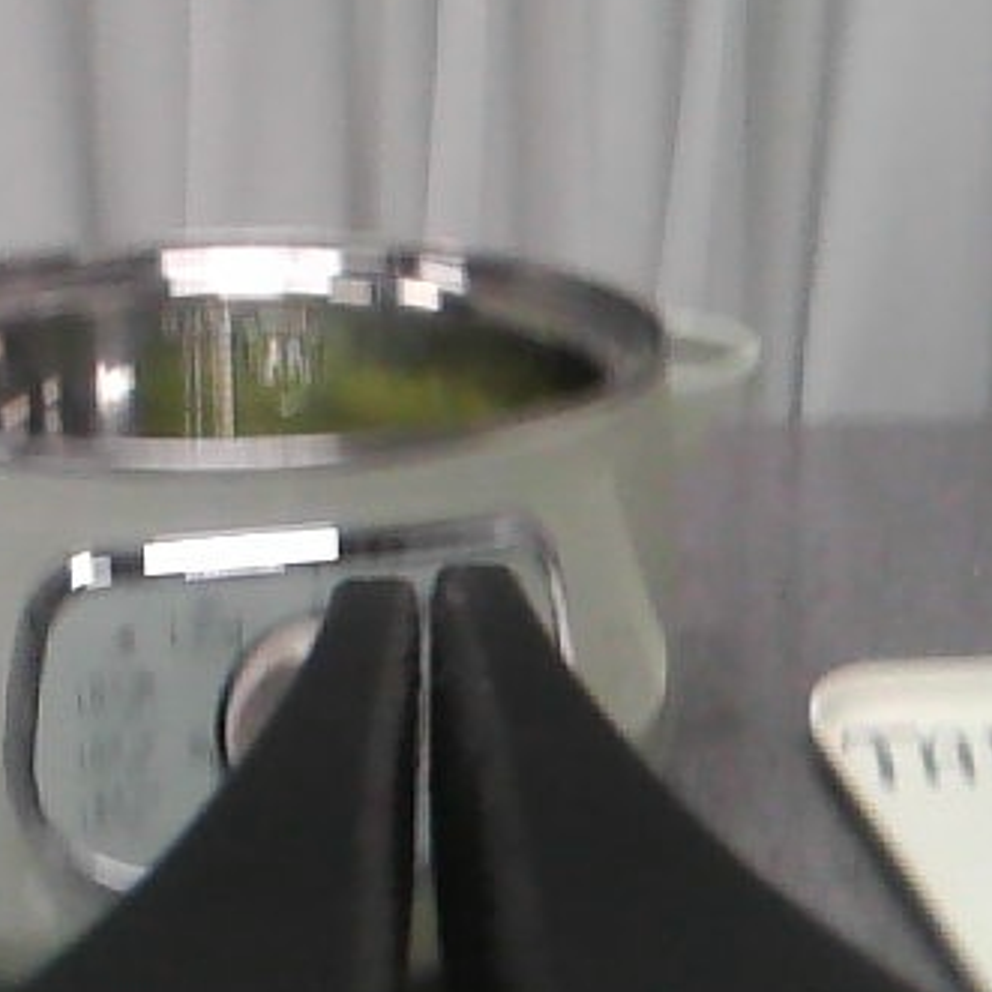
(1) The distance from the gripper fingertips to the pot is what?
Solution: From the end effector fingertips to the pot it is 7 inches.
